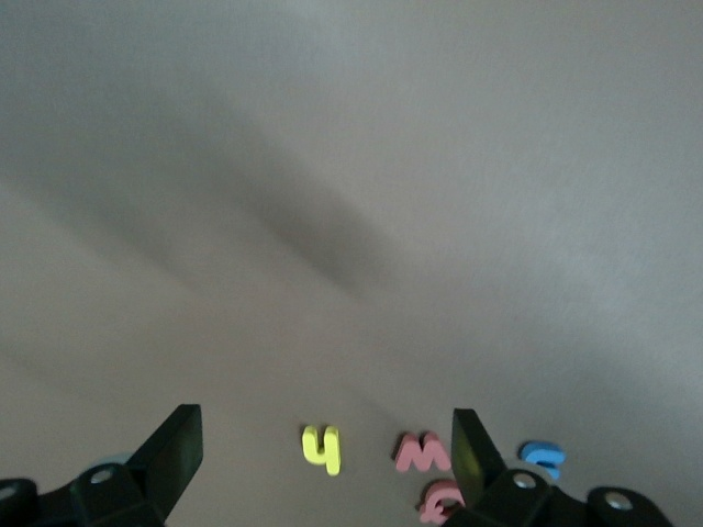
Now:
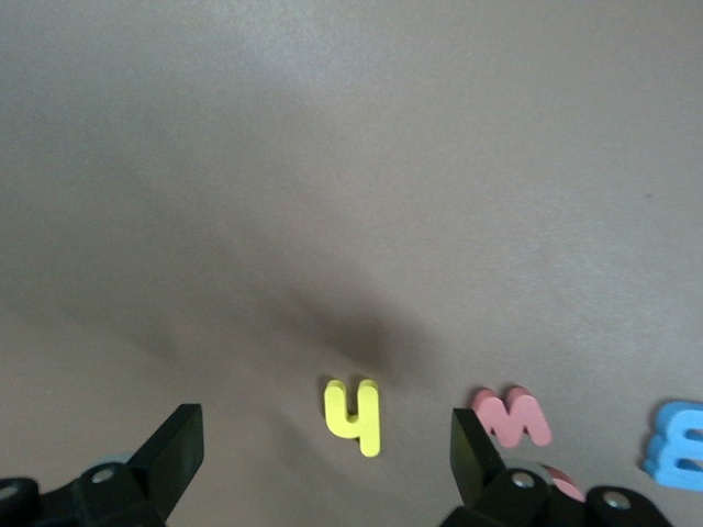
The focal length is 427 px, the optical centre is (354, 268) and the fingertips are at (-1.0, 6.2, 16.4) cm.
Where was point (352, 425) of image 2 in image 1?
[321, 456]
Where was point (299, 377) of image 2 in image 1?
[284, 423]
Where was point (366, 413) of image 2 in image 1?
[330, 448]
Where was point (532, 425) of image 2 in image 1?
[438, 459]
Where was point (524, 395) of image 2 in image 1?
[434, 438]
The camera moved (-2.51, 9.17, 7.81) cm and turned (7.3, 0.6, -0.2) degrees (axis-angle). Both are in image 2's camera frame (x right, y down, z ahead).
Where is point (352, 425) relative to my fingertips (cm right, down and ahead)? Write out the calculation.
Match in image 1: (321, 456)
Lens distortion: small
Corrected for the turn = (321, 456) rotated by (-7.3, -0.6, 0.2) degrees = (313, 525)
Parallax in y = 525 − 425 = 100 px
Pixels from centre = 525 − 268 = 257 px
Depth = (focal length × move down − pixels from centre × move ahead) ÷ parallax = (427 × 9.17 − 257 × 7.81) ÷ 100 = (3915.59 − 2007.17) ÷ 100 = 1908.42 ÷ 100 = 19.1 cm
Right of the camera = (x − centre x) × depth ÷ focal length = (352 − 354) × 19.1 ÷ 427 = -0.1 cm
Down from the camera = (y − centre y) × depth ÷ focal length = (425 − 268) × 19.1 ÷ 427 = 7.0 cm
Offset = (right, down, depth) − fingertips = (-0.1, 7.0, 19.1) − (-1.0, 6.2, 16.4) = (0.9, 0.8, 2.7) cm
Would closing now pinch that exact spot? no
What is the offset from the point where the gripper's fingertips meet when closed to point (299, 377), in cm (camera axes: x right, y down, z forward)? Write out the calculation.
Match in image 1: (284, 423)
Lens distortion: small
Corrected for the turn = (284, 423) rotated by (-7.3, -0.6, 0.2) degrees = (275, 488)
Parallax in y = 488 − 377 = 111 px
Pixels from centre = 488 − 268 = 220 px
Depth = (focal length × move down − pixels from centre × move ahead) ÷ parallax = (427 × 9.17 − 220 × 7.81) ÷ 111 = (3915.59 − 1718.2) ÷ 111 = 2197.39 ÷ 111 = 19.8 cm
Right of the camera = (x − centre x) × depth ÷ focal length = (299 − 354) × 19.8 ÷ 427 = -2.6 cm
Down from the camera = (y − centre y) × depth ÷ focal length = (377 − 268) × 19.8 ÷ 427 = 5.1 cm
Offset = (right, down, depth) − fingertips = (-2.6, 5.1, 19.8) − (-1.0, 6.2, 16.4) = (-1.6, -1.1, 3.4) cm
Would closing now pinch that exact spot? no
